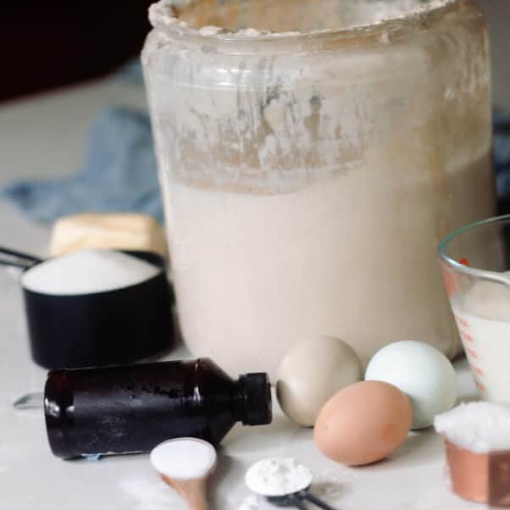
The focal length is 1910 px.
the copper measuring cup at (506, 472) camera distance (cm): 103
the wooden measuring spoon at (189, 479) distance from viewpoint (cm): 106
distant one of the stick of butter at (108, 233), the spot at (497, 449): stick of butter at (108, 233)
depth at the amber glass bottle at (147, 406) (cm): 110
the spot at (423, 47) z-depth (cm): 116
